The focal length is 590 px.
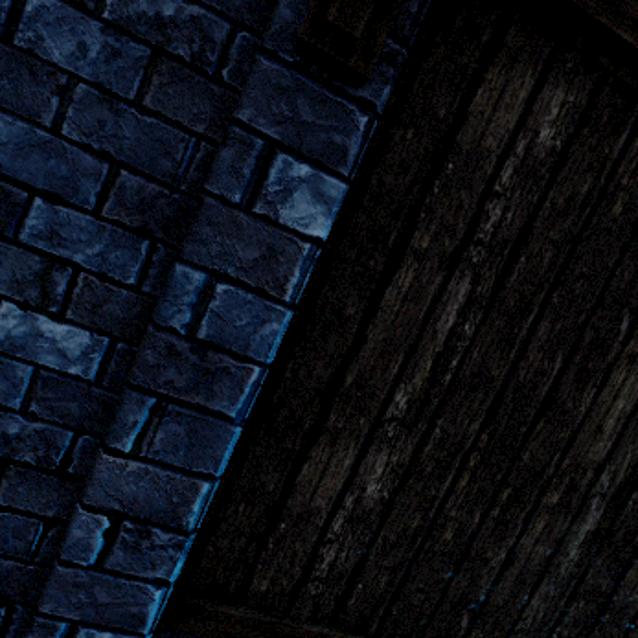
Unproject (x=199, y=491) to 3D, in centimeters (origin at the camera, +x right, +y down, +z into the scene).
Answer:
(-43, 66, 231)

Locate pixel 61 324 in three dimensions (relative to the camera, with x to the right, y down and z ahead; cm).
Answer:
(-85, 3, 221)

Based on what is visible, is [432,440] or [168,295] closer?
[168,295]

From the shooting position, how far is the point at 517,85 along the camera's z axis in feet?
7.24

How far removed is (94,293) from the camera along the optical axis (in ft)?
7.21

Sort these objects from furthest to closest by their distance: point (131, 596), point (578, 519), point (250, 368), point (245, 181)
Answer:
point (578, 519), point (131, 596), point (250, 368), point (245, 181)

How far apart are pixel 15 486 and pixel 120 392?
0.51 metres

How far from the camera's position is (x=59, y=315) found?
7.23 feet

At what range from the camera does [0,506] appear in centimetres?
233

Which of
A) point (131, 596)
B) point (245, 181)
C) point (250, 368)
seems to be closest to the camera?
point (245, 181)

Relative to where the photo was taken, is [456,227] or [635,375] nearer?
[456,227]

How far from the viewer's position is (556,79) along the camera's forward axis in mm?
2213

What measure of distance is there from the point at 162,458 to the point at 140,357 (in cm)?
39

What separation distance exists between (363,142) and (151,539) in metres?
1.67

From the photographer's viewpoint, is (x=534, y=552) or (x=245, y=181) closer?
(x=245, y=181)

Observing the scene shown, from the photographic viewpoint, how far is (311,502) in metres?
2.51

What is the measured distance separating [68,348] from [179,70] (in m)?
1.00

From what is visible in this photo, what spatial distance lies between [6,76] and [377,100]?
3.70ft

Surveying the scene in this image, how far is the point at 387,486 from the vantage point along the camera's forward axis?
252 centimetres

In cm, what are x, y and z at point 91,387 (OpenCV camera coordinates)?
(-78, 25, 226)

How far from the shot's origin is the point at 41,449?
2.30 meters

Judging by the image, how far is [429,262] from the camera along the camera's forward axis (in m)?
2.33

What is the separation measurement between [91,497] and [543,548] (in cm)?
200
